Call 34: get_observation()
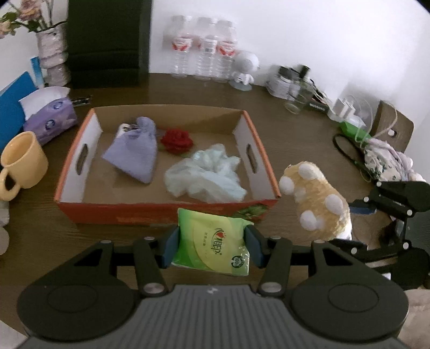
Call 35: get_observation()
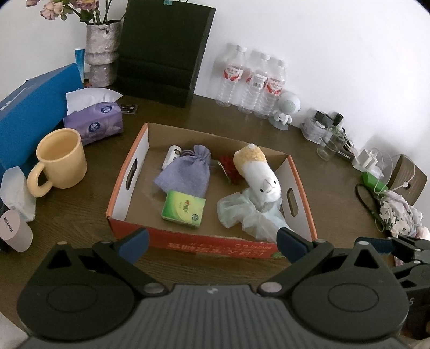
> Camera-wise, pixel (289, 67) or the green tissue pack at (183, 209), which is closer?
Should be the green tissue pack at (183, 209).
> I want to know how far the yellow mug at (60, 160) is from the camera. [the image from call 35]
I'd estimate 0.263 m.
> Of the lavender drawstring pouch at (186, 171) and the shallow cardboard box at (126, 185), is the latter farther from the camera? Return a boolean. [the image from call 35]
False
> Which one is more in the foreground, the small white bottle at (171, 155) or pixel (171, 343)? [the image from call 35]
The nearer one is pixel (171, 343).
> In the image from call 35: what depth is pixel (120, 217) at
Roughly 0.286 m.
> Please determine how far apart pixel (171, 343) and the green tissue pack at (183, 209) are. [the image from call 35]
Best guess: 0.294 m.
